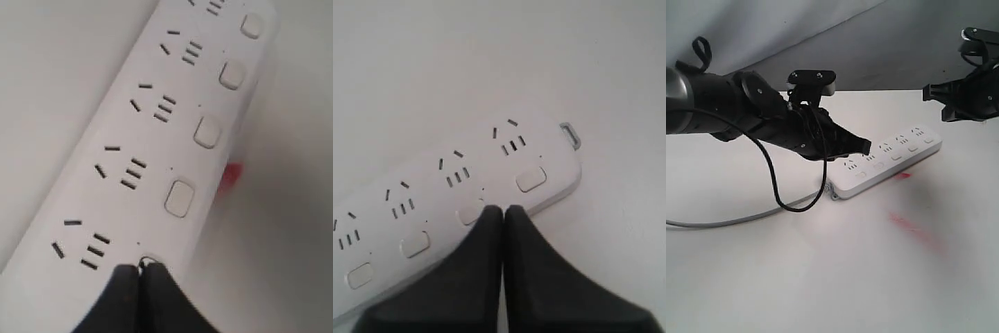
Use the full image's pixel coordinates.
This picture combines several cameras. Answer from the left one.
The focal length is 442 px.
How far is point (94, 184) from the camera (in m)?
0.218
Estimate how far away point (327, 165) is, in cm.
29.6
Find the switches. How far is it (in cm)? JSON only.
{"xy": [181, 199], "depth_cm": 22.7}
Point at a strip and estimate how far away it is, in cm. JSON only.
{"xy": [85, 192], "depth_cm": 21.5}
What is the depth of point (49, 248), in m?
0.200
